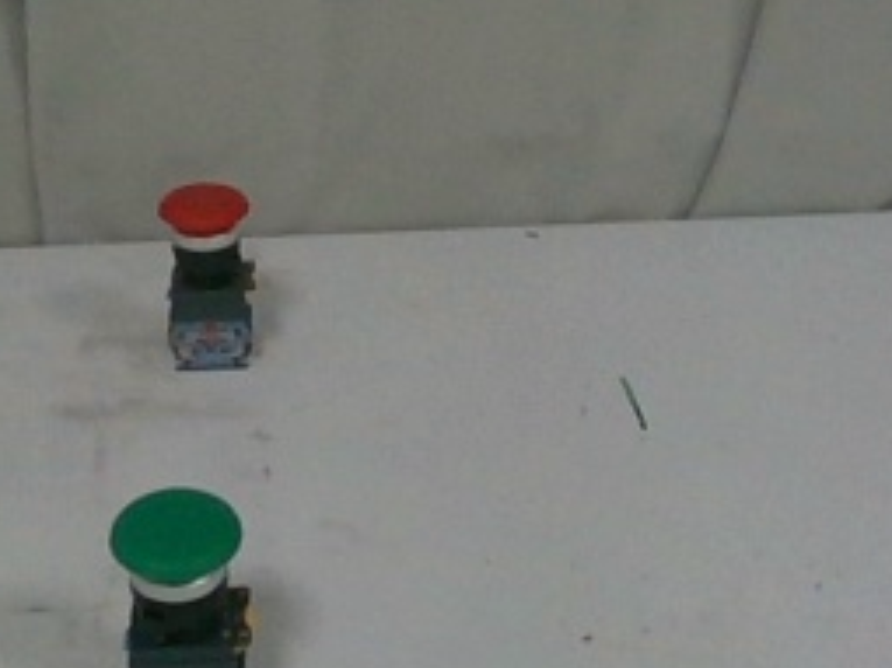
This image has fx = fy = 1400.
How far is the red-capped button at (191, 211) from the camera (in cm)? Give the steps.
Physical size ≈ 3.7 cm
Opposite edges: (159, 211), (246, 211)
Apparent size = 246 - 159 = 87 px
Depth = focal length * physical size / apparent size = 1400 * 3.7 / 87 = 59.5 cm
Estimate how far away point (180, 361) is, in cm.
61.0
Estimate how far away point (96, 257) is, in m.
0.700
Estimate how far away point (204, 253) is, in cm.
58.1
